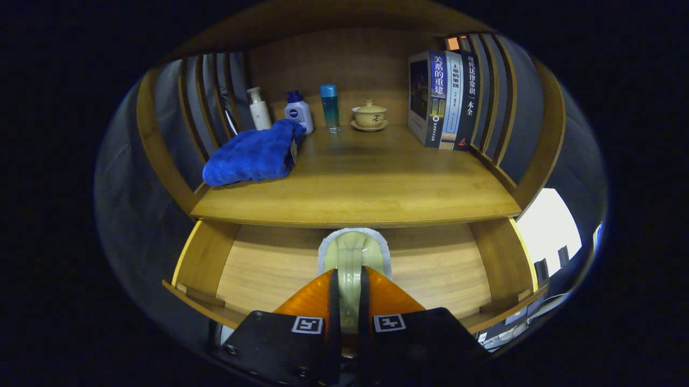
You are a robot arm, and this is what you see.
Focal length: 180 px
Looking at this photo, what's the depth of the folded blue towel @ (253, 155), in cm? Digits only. 23.0
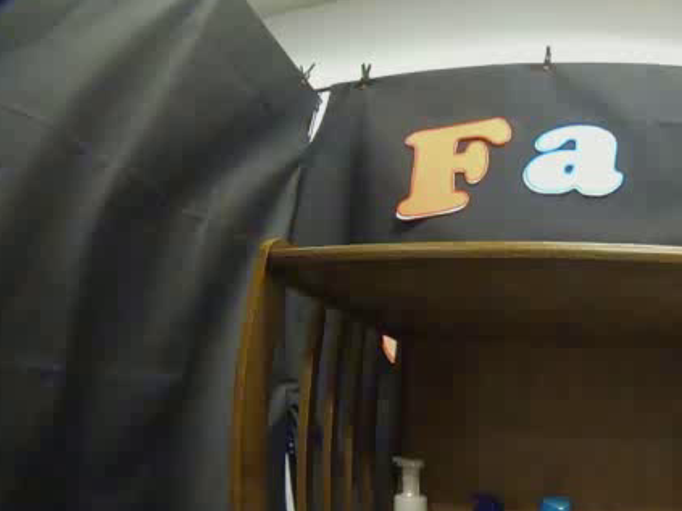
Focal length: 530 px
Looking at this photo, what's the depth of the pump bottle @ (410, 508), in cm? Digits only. 60.9
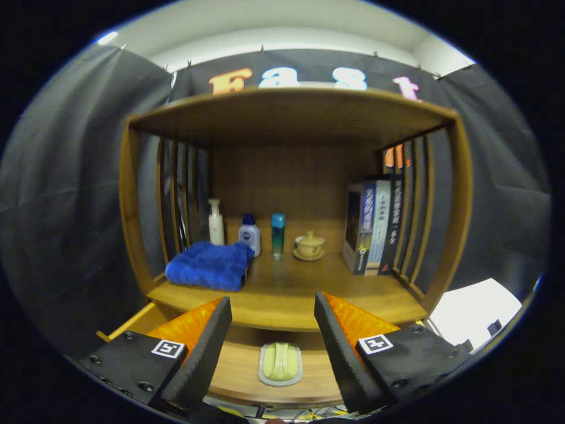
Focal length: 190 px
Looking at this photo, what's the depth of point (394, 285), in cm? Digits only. 35.5
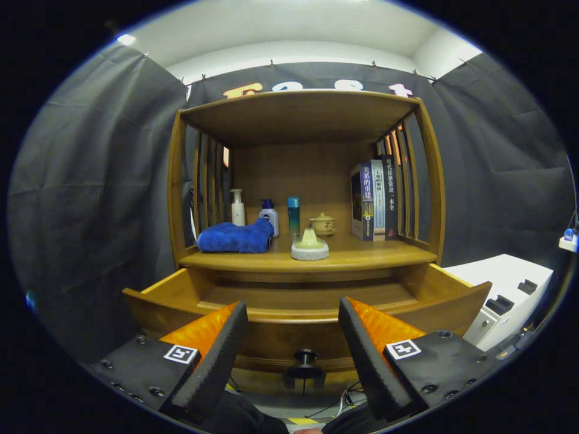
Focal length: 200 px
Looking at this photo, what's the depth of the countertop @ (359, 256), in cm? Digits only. 37.3
